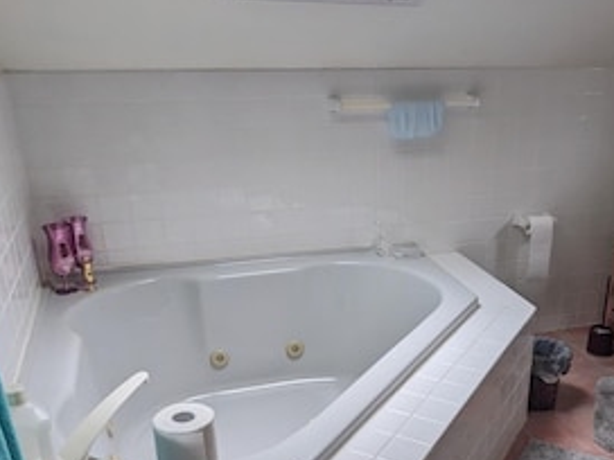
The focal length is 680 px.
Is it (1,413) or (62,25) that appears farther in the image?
(62,25)

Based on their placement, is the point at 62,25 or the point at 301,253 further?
the point at 301,253

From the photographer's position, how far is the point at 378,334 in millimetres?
2642

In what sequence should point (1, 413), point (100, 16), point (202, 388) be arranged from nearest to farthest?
point (1, 413) < point (100, 16) < point (202, 388)

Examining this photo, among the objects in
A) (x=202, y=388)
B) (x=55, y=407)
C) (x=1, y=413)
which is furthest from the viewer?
(x=202, y=388)

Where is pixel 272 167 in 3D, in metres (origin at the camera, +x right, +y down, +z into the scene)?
(-0.11, -0.22, 2.66)

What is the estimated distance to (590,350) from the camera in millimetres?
2978

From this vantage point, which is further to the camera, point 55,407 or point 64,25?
point 64,25

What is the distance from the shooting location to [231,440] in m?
2.36

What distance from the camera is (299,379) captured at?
8.73ft

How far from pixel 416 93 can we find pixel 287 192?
64 centimetres

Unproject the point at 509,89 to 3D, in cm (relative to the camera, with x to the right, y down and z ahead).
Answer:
(85, -58, 283)

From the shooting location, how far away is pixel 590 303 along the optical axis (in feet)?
10.5

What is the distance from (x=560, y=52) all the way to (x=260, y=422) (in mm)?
1882

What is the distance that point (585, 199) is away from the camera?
3053 millimetres

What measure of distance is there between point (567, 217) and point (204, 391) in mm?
1798

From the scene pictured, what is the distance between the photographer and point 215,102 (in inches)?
101

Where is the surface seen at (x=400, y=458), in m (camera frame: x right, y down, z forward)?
(0.22, 0.53, 1.50)

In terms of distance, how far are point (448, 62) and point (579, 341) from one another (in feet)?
4.83

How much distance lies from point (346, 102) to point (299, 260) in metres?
0.63

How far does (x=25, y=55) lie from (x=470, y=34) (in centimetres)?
147

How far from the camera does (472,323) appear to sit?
2199 mm

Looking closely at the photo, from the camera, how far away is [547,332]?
321 cm
